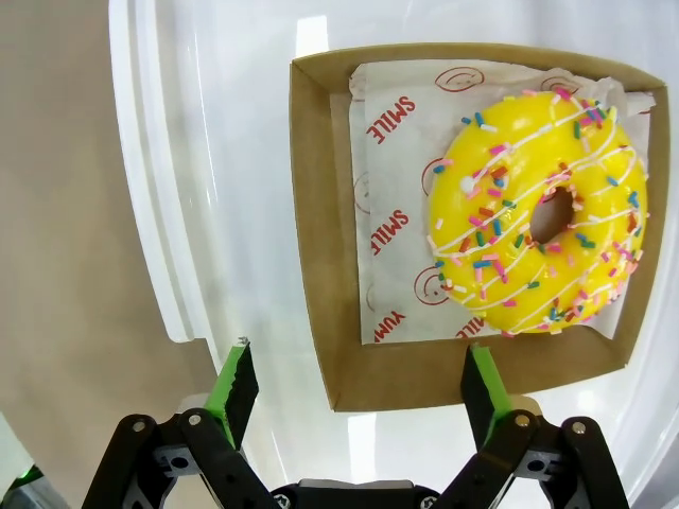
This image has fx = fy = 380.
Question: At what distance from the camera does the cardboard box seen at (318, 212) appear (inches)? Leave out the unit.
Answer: 5.1

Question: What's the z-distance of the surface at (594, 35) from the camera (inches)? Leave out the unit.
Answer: 4.6

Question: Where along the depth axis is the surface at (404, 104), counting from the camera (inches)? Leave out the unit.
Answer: 5.2

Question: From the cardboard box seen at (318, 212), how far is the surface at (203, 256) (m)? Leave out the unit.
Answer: 0.051

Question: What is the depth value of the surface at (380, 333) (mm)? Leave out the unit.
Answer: 167

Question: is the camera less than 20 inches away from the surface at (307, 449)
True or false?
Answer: True

